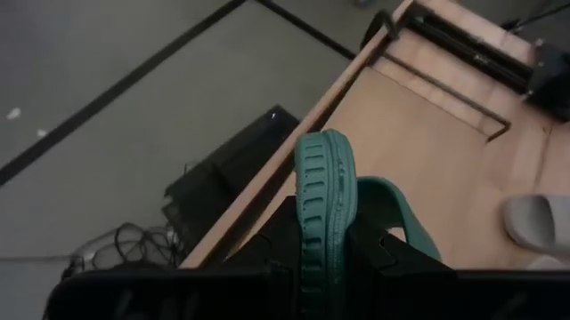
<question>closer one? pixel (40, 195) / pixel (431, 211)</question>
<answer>pixel (431, 211)</answer>
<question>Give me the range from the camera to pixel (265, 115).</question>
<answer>93.3 centimetres</answer>
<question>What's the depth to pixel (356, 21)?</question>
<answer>190.7 centimetres</answer>
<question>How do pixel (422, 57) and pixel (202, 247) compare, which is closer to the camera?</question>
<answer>pixel (202, 247)</answer>
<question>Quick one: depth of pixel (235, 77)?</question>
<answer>155.3 centimetres</answer>
